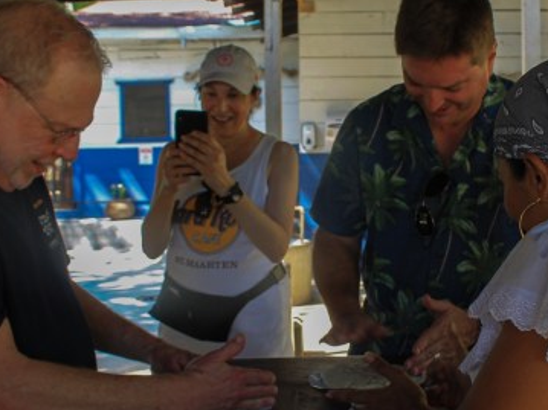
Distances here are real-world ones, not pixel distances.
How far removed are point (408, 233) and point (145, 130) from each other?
1314cm

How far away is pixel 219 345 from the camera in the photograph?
3045mm

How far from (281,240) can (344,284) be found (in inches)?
24.8

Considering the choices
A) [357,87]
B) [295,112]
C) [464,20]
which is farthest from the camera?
[295,112]

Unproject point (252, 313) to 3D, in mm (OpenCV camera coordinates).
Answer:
(-81, 419, 3094)

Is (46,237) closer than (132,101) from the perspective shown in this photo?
Yes

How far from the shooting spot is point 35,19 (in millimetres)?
1638

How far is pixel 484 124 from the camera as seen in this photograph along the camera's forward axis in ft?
7.52

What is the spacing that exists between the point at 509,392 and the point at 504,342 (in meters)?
0.08

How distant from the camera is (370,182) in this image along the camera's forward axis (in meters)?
2.41

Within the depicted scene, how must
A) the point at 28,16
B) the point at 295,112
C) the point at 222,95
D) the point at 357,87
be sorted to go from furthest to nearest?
the point at 295,112, the point at 357,87, the point at 222,95, the point at 28,16

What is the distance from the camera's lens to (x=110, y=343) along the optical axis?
90.0 inches

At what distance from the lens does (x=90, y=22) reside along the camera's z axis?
13.6 metres

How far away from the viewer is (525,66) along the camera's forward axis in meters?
8.79

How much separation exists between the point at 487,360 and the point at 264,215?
5.95 ft

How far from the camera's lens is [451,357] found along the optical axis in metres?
1.98

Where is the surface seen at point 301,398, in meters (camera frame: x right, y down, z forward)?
(0.07, 0.49, 2.01)

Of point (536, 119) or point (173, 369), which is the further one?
point (173, 369)

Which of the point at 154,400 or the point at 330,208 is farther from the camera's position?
the point at 330,208

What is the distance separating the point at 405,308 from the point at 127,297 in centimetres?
698

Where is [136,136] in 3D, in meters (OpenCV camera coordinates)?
(-2.55, -1.28, 15.12)

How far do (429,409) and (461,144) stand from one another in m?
0.91

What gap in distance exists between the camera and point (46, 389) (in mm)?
1616
